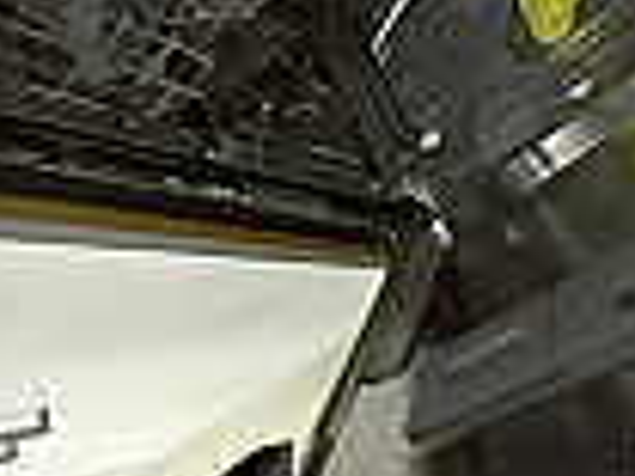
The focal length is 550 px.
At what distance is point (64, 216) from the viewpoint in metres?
0.46

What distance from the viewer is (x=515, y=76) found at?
2.465ft

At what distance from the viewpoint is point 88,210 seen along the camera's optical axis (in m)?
0.48

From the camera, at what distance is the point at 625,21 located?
0.65 metres

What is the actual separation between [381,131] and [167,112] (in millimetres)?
392

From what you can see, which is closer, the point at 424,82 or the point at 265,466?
the point at 265,466

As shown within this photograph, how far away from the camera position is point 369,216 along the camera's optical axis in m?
0.76

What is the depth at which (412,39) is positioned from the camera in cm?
87.2

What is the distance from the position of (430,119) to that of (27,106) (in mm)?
562

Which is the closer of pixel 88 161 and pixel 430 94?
pixel 88 161

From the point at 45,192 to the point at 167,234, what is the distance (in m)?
0.10

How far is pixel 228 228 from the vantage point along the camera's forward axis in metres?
0.59

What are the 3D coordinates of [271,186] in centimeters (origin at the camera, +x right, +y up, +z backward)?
(-5.0, 5.9, -63.3)

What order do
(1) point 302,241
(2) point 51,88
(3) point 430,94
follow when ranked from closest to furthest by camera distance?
(2) point 51,88
(1) point 302,241
(3) point 430,94

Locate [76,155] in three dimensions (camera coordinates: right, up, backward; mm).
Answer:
(-195, 68, -477)

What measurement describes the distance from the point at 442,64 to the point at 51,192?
596 mm

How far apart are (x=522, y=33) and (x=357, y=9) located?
285mm

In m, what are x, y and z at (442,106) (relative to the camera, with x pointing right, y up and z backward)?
(0.193, 0.202, -0.827)

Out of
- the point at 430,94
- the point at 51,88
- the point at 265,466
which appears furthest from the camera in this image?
the point at 430,94

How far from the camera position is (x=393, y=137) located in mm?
833

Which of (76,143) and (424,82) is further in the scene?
(424,82)

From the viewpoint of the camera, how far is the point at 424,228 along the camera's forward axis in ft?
2.31

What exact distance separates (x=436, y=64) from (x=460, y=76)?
5.2 centimetres
